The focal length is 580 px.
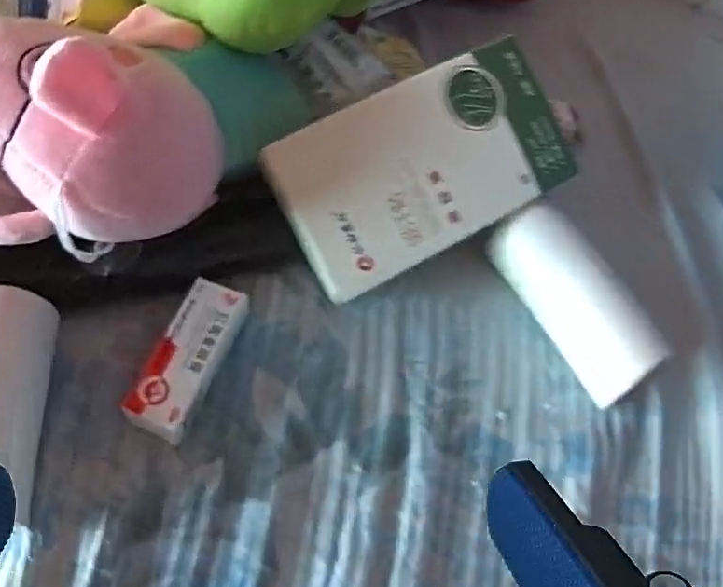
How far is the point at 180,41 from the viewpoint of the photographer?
0.756 ft

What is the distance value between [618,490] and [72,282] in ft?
0.882

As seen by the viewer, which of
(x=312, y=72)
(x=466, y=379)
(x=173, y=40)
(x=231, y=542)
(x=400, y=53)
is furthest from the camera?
(x=400, y=53)

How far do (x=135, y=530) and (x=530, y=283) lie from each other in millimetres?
209

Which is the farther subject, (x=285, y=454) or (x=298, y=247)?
(x=298, y=247)

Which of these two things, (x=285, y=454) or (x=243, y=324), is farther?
(x=243, y=324)

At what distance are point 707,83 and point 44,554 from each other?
0.621 meters

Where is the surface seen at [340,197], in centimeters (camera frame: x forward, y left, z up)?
(24.4, 0.8, 4.1)

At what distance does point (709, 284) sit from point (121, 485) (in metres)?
0.342

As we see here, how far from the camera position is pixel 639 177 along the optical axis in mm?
355

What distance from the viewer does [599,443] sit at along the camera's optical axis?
9.90 inches

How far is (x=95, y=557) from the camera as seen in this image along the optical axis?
0.194 meters

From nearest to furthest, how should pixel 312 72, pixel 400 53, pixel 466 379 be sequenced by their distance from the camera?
pixel 466 379 < pixel 312 72 < pixel 400 53

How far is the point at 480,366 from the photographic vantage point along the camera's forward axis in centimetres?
26.6

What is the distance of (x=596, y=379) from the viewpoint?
251 mm

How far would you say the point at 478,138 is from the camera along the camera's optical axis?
0.254 m

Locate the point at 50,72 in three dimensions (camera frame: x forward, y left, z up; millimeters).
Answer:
(163, 102, 76)

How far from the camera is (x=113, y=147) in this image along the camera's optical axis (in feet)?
0.598

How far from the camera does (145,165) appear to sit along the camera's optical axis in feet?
0.633

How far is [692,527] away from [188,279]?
27.5cm

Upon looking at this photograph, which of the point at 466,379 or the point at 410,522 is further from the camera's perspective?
the point at 466,379

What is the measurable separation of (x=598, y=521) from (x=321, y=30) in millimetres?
299

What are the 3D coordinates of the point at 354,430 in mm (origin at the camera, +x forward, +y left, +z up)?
(241, 2, -58)
